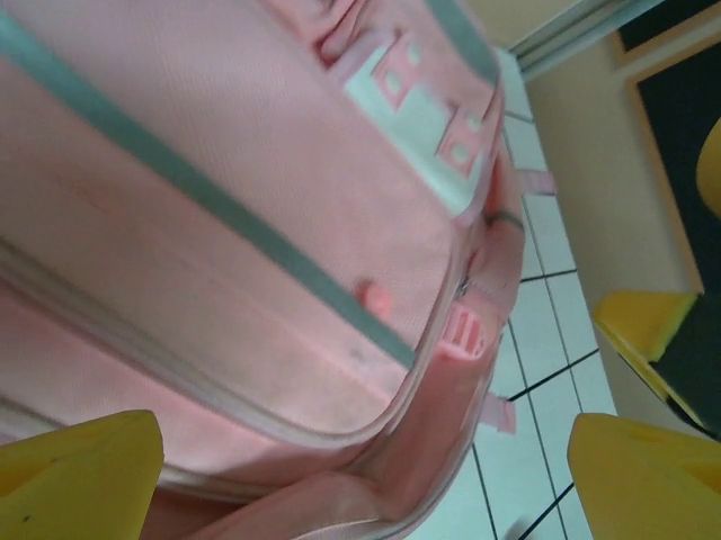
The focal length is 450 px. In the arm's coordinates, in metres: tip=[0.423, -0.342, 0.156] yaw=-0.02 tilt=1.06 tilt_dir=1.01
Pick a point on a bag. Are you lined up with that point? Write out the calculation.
Bag: pixel (261, 225)
Going straight down, the gripper lands at: (202, 440)
Offset right in the picture ≈ 0.007 m
Offset up in the picture ≈ 0.079 m
Picture right, in the arm's axes = (cos(yaw), sin(yaw)) = (cos(-0.02), sin(-0.02)) = (1.000, -0.020)
Picture up, in the arm's axes = (-sin(yaw), cos(yaw)) = (0.020, 1.000)
Move = offset right · picture right + offset up · picture up = 0.007 · (1.000, -0.020) + 0.079 · (0.020, 1.000) = (0.009, 0.079) m
Goal = tip + move = (0.423, -0.342) + (0.009, 0.079) = (0.432, -0.263) m
Distance to move = √(0.009² + 0.079²) = 0.080 m
Lined up (within 0.02 m)? 0.080 ≥ 0.02, so no
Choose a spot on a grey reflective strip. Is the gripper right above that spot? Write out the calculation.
Grey reflective strip: pixel (20, 50)
Going straight down, the gripper lands at: (202, 440)
Offset right in the picture ≈ -0.077 m
Offset up in the picture ≈ 0.108 m
Picture right, in the arm's axes = (cos(yaw), sin(yaw)) = (cos(-0.02), sin(-0.02)) = (1.000, -0.020)
Picture up, in the arm's axes = (-sin(yaw), cos(yaw)) = (0.020, 1.000)
Move = offset right · picture right + offset up · picture up = -0.077 · (1.000, -0.020) + 0.108 · (0.020, 1.000) = (-0.075, 0.110) m
Goal = tip + move = (0.423, -0.342) + (-0.075, 0.110) = (0.348, -0.232) m
Distance to move = √((-0.075)² + 0.110²) = 0.133 m
Lined up (within 0.02 m)? 0.133 ≥ 0.02, so no
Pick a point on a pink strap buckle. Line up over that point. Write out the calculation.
Pink strap buckle: pixel (464, 336)
Going straight down, the gripper lands at: (202, 440)
Offset right in the picture ≈ 0.159 m
Offset up in the picture ≈ 0.061 m
Picture right, in the arm's axes = (cos(yaw), sin(yaw)) = (cos(-0.02), sin(-0.02)) = (1.000, -0.020)
Picture up, in the arm's axes = (-sin(yaw), cos(yaw)) = (0.020, 1.000)
Move = offset right · picture right + offset up · picture up = 0.159 · (1.000, -0.020) + 0.061 · (0.020, 1.000) = (0.160, 0.058) m
Goal = tip + move = (0.423, -0.342) + (0.160, 0.058) = (0.583, -0.284) m
Distance to move = √(0.160² + 0.058²) = 0.170 m
Lined up before moving (within 0.02 m)? 0.170 ≥ 0.02, so no
